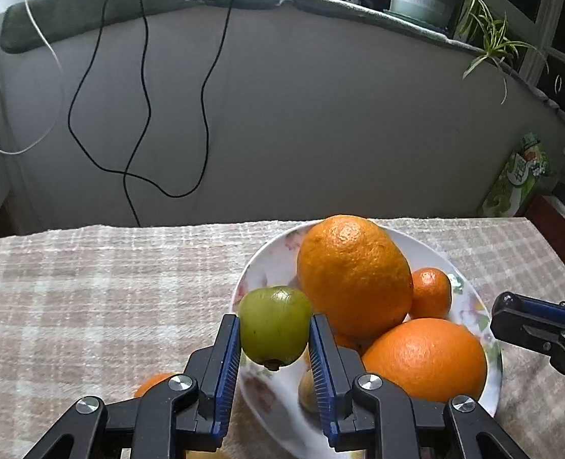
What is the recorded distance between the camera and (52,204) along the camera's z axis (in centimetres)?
45.2

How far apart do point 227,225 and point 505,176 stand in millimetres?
859

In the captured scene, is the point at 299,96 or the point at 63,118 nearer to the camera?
the point at 63,118

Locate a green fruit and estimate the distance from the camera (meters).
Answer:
(275, 326), 0.113 meters

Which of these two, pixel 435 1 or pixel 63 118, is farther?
pixel 435 1

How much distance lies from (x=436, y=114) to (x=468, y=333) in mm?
570

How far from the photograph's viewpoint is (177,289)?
0.197 meters

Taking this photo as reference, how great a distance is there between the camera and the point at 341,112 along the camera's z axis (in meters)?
0.513

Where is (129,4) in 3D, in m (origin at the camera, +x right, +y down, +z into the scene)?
(-0.198, -0.300, 0.294)

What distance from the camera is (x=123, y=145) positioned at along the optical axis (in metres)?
0.423

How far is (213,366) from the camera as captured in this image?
0.278ft

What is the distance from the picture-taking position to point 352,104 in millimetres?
508

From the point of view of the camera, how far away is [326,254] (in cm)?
15.4

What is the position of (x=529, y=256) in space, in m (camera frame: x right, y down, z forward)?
(0.322, 0.031, 0.311)

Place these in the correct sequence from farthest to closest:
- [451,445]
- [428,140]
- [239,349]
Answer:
[428,140] → [239,349] → [451,445]

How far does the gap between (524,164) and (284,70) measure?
0.705 m

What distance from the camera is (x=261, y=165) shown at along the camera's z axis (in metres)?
0.549

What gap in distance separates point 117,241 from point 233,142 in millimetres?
327
